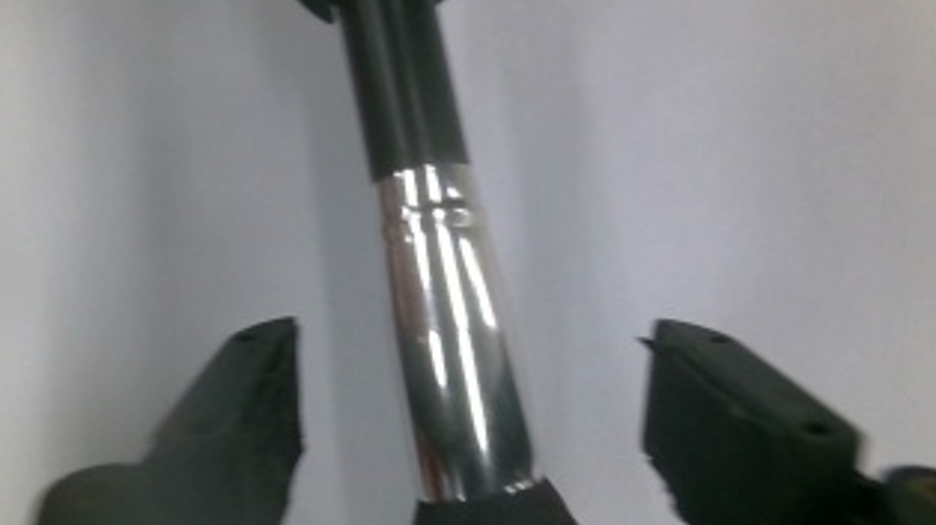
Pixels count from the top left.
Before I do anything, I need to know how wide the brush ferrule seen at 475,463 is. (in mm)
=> 15 mm
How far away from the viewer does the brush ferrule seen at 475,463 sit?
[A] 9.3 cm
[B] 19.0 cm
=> A
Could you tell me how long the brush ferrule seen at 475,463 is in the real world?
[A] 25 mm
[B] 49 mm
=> B
